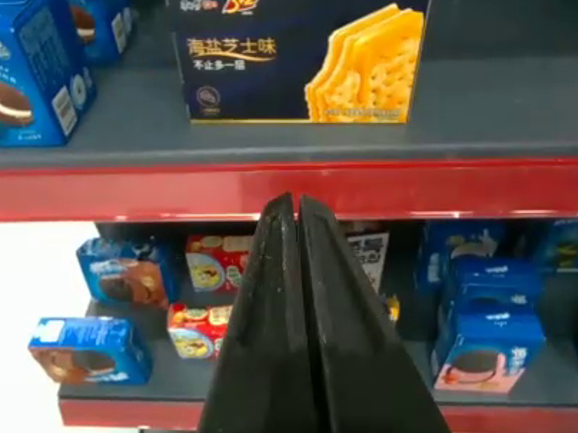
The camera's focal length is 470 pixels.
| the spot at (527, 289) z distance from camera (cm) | 58.3 |
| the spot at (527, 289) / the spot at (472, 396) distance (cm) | 15.8 |
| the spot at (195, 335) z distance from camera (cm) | 58.3 |
